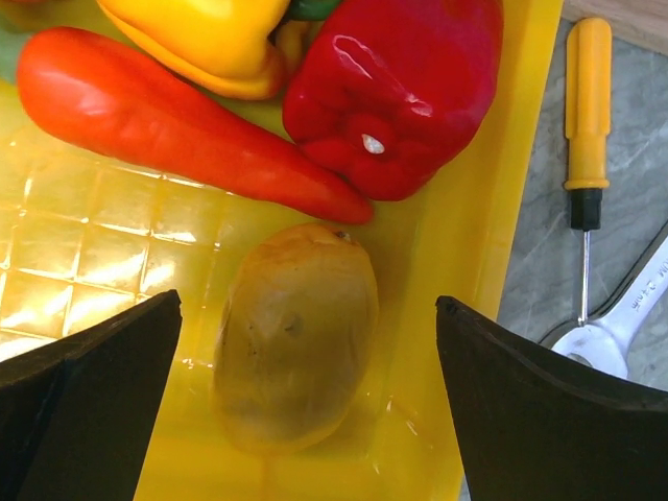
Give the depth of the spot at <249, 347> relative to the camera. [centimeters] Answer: 14.5
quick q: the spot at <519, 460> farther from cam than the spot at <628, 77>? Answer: No.
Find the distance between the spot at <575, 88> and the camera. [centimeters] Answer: 21.9
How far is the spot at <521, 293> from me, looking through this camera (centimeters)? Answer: 22.6
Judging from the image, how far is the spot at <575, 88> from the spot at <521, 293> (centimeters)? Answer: 10.3
